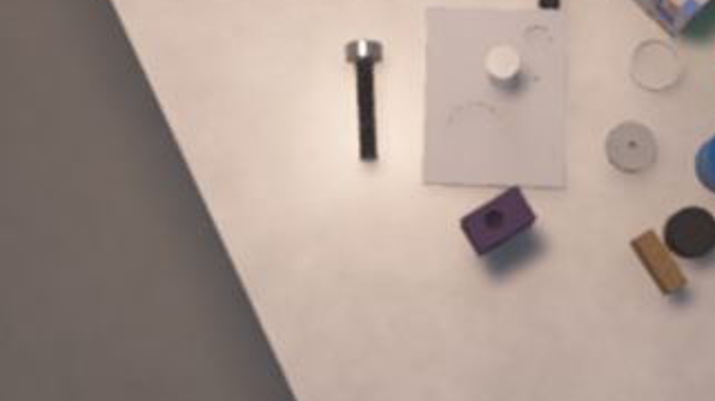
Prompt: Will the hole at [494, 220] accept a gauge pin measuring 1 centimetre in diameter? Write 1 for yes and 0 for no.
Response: 1

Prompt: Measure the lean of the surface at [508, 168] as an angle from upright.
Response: 90°

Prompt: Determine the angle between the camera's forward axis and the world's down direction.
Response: 8°

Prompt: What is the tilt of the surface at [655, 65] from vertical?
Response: 90°

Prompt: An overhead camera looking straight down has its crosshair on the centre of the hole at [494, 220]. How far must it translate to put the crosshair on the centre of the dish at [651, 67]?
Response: 23 centimetres

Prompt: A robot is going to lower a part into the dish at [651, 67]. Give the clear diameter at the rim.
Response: 5 centimetres

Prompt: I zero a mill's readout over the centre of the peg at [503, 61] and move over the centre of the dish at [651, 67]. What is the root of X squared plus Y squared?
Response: 15 centimetres

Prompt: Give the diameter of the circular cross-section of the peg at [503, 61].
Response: 3 centimetres

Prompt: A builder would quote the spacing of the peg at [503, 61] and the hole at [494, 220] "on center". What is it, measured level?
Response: 15 centimetres

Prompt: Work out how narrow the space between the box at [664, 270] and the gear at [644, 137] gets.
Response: 6 centimetres

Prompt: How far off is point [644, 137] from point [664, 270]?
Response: 14 centimetres

